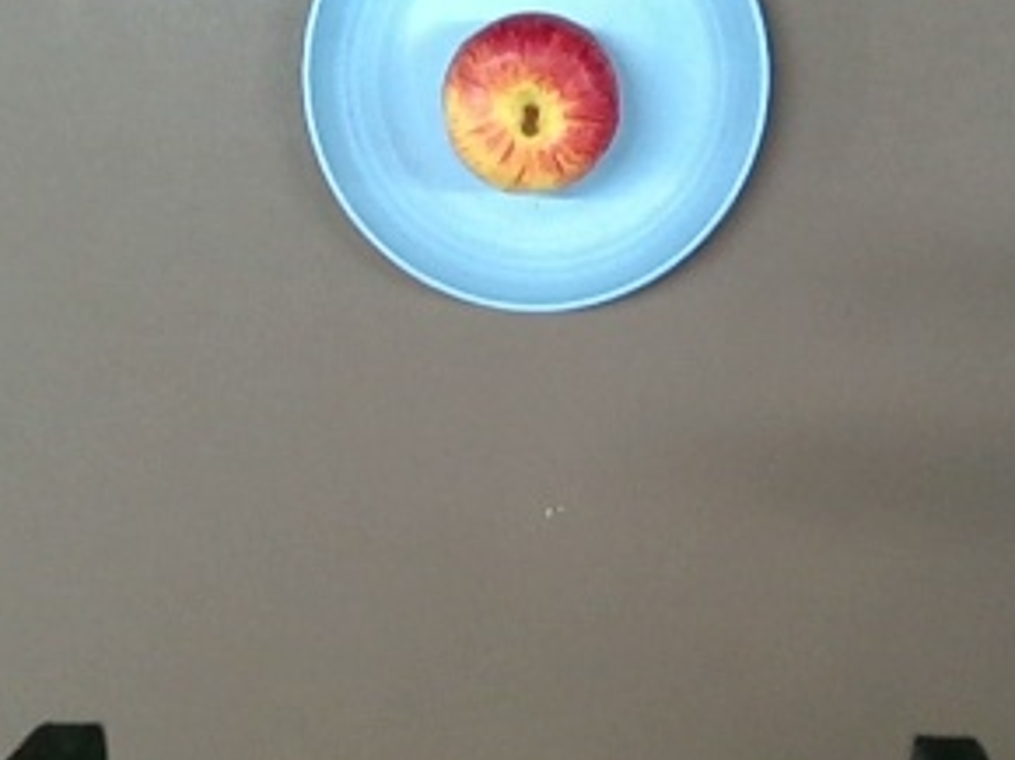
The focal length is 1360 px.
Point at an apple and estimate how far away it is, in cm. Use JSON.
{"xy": [533, 110], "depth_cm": 53.8}
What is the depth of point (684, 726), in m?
0.639
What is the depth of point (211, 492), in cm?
63.8
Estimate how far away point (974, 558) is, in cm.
61.7
